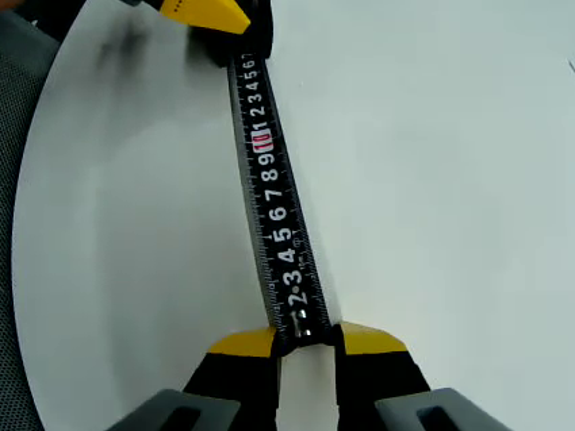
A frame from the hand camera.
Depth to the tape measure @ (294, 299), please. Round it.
12 centimeters
